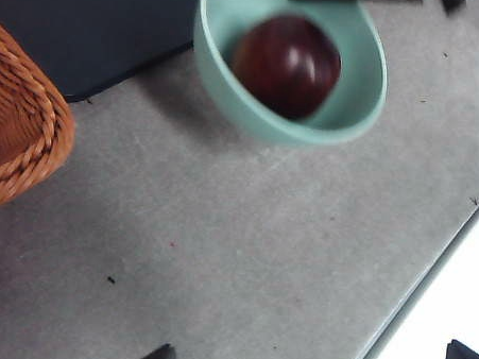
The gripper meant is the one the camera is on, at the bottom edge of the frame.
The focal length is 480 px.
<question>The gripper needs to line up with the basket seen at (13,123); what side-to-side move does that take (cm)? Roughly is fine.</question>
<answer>left by 16 centimeters</answer>
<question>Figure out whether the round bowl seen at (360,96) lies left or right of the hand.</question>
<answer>right</answer>
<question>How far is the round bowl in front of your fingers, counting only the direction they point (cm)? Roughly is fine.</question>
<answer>approximately 24 centimeters</answer>
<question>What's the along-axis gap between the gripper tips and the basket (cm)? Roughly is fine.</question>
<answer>approximately 16 centimeters</answer>
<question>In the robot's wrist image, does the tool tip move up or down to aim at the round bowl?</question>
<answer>up</answer>
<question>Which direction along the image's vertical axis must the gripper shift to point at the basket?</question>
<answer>up</answer>
